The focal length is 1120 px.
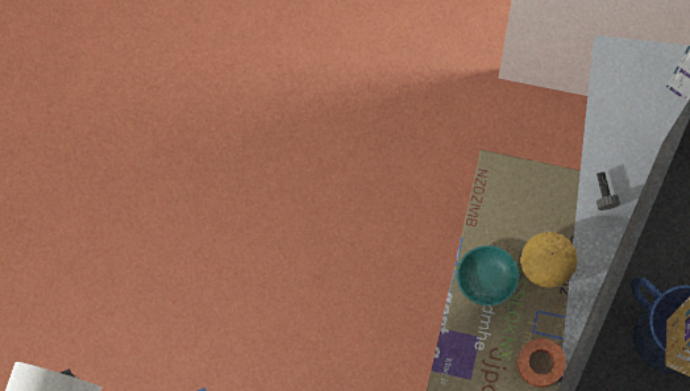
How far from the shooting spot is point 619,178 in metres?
1.46

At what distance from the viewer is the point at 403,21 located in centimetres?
219.7

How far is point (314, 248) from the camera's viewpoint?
2.08 meters

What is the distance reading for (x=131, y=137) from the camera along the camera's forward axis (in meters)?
2.17

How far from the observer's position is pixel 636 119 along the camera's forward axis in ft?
4.85

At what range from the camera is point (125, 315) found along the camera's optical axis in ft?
6.78

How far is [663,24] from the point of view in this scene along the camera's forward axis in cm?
178.9

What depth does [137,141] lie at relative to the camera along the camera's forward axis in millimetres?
2163

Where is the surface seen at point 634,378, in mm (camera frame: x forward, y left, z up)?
(1378, -359, -227)

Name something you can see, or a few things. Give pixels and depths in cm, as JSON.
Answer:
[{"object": "bowl", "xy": [487, 275], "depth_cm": 142.7}]

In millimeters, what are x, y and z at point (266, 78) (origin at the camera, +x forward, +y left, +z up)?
(2182, 151, 226)
